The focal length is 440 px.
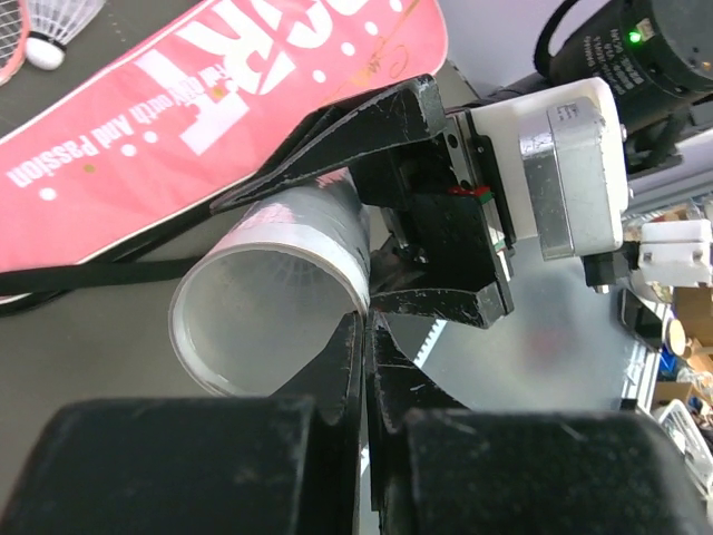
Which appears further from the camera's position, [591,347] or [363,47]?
[591,347]

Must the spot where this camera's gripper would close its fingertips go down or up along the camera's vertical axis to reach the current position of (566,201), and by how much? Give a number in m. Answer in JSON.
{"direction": "up", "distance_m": 0.039}

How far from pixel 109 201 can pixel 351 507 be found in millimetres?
379

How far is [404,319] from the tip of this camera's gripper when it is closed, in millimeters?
384

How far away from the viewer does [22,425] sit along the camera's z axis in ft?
1.042

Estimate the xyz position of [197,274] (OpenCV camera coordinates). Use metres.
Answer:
(-0.054, 0.002, 0.141)

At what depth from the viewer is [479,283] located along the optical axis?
0.193m

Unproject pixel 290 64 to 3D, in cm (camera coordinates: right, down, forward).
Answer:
(-8.4, -23.7, 50.3)

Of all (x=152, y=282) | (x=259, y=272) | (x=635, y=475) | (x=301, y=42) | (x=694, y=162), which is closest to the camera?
(x=635, y=475)

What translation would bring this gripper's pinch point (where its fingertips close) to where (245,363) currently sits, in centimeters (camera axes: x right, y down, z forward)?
(-4.3, 1.6, 0.9)

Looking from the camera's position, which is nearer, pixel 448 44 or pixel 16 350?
pixel 16 350

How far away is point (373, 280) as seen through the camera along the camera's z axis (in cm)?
23.6

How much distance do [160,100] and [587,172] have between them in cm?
40.7

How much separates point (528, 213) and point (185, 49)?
41.2 centimetres

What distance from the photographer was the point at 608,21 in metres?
0.177

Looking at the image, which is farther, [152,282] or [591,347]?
[591,347]

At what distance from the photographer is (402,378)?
0.295 ft

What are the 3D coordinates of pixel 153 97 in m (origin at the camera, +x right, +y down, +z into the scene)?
(-0.198, -0.162, 0.409)

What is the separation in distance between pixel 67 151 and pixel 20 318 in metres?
0.140

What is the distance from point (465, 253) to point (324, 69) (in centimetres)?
41.7

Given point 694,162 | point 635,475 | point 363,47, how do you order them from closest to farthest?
point 635,475 < point 363,47 < point 694,162

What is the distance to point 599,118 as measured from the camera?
0.413 ft

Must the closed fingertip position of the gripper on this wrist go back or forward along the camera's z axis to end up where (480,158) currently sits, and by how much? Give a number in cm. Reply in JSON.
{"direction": "forward", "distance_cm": 2.9}

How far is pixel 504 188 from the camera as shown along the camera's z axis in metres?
0.177

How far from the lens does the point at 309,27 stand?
529mm

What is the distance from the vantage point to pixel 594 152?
0.122 metres

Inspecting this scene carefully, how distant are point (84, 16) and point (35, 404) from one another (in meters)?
0.332
